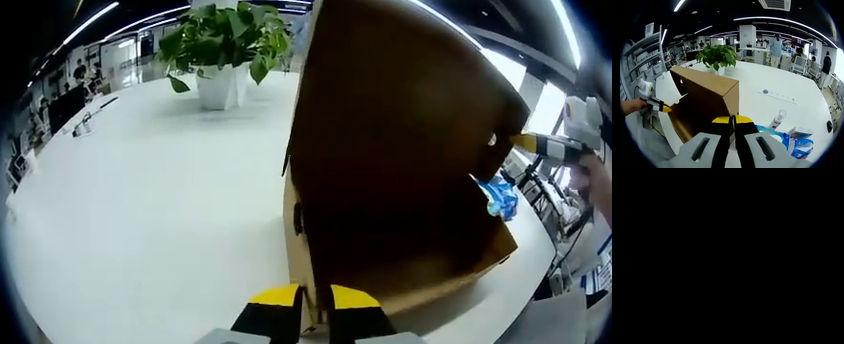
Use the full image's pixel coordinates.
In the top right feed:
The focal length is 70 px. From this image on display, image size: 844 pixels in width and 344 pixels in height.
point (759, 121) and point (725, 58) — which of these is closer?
point (759, 121)

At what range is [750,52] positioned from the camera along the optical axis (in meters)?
4.376

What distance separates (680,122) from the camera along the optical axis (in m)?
0.261

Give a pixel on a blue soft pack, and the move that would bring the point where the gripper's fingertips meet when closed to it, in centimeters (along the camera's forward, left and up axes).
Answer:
[777, 137], offset (4.0, -14.8, -13.6)

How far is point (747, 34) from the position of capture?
4553 mm

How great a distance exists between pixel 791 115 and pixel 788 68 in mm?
2789

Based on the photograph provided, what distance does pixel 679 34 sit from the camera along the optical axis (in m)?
3.896

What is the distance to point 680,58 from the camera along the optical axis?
4596mm

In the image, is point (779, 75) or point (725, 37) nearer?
point (779, 75)

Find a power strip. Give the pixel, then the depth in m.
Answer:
(777, 96), 0.404 m

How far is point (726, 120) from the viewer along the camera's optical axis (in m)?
0.088

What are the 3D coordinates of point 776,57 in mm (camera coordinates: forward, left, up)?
(2190, -1565, 888)

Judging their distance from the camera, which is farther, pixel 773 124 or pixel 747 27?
pixel 747 27

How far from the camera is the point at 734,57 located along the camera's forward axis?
24.69 inches

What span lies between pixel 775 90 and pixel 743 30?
5700mm

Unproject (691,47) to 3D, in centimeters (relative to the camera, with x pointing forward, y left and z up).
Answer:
(524.1, 362.5, 309.1)

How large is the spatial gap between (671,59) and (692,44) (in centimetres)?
246.8

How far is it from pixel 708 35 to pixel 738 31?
271.9 centimetres

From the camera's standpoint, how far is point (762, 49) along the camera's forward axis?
318.8 centimetres

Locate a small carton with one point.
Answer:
[800,132]

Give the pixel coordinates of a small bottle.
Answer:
[778,119]
